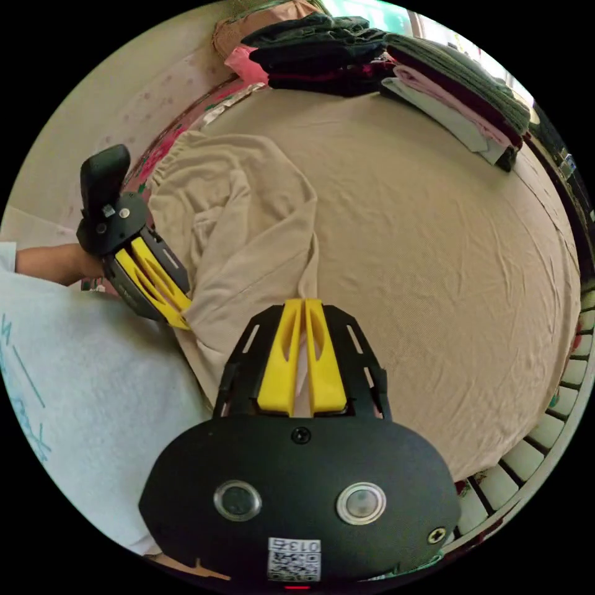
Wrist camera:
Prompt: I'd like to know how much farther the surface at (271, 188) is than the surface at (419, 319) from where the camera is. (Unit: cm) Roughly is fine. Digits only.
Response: 6

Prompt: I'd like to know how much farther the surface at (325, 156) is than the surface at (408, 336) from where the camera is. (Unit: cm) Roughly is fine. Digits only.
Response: 5

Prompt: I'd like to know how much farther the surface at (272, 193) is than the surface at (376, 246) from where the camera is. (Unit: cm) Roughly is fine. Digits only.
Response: 4

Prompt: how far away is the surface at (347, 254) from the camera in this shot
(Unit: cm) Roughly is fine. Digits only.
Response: 23

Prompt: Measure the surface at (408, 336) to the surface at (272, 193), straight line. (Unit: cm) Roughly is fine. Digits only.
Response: 30

